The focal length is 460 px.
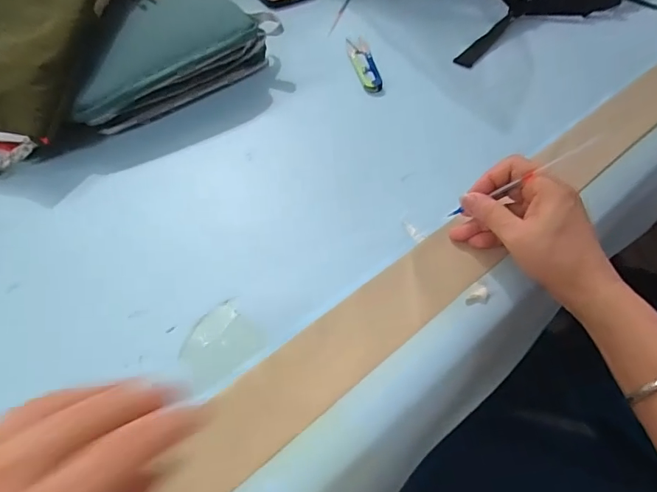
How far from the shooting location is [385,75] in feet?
1.780

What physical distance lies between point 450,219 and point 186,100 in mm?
314

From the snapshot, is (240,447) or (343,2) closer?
(240,447)

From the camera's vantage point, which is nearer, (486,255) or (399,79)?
(486,255)

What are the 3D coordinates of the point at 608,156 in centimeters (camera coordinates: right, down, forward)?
(28.0, -8.9, 46.0)

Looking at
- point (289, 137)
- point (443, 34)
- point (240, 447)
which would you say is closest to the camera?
point (240, 447)

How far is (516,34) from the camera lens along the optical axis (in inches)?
23.34

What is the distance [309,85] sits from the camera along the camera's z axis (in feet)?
1.738

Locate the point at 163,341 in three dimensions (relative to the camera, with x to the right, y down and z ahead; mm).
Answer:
(-123, 71, 344)

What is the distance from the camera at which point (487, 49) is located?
1.874 feet

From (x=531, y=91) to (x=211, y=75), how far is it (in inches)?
14.40

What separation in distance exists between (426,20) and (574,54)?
19.1 cm

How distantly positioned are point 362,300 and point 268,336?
0.255 feet

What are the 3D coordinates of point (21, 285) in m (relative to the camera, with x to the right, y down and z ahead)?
(-0.242, 0.031, 0.364)

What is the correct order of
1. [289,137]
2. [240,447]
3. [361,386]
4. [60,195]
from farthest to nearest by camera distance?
1. [289,137]
2. [60,195]
3. [361,386]
4. [240,447]

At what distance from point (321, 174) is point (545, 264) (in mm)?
219

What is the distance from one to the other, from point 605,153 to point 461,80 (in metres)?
0.176

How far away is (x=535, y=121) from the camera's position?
20.14 inches

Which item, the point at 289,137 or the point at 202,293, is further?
the point at 289,137

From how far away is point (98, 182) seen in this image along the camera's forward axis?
0.434 metres

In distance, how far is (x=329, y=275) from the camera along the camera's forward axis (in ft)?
1.257

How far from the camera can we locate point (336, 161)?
0.463m

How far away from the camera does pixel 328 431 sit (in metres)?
0.301
